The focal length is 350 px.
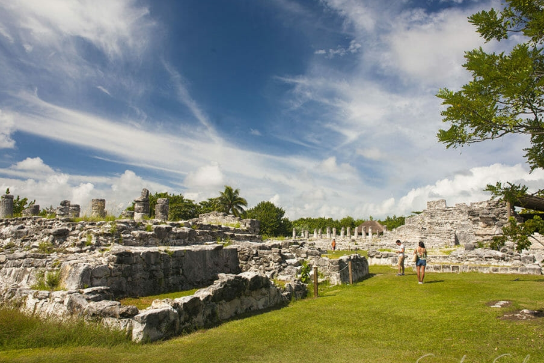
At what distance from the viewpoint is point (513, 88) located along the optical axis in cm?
567

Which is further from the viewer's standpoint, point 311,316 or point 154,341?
point 311,316

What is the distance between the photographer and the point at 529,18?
7205 millimetres

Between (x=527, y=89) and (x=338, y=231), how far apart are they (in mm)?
74257

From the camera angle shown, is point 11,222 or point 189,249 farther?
point 11,222

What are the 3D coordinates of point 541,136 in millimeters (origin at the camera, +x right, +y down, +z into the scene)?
(5164, -873, 6811)

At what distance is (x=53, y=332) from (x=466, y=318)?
8315 millimetres

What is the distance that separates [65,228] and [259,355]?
10.1 m

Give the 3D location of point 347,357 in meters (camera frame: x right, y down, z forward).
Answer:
(1.21, 2.83, 5.75)

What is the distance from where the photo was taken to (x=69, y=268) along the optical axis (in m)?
9.49

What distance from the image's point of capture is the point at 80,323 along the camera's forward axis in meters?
6.34

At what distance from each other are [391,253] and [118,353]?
22.4 m

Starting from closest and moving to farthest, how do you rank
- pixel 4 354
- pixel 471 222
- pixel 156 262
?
pixel 4 354
pixel 156 262
pixel 471 222

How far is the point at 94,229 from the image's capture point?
12686 millimetres

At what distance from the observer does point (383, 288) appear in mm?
12954

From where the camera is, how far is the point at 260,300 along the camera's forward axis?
9599 mm

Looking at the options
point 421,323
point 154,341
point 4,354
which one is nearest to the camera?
point 4,354

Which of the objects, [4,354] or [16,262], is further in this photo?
[16,262]

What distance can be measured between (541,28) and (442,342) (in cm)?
613

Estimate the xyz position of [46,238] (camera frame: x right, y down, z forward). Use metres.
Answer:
(-8.08, 2.03, 12.46)

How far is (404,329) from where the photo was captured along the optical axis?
739cm

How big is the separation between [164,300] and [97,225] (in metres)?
7.09

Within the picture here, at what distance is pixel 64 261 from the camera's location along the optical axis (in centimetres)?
1004
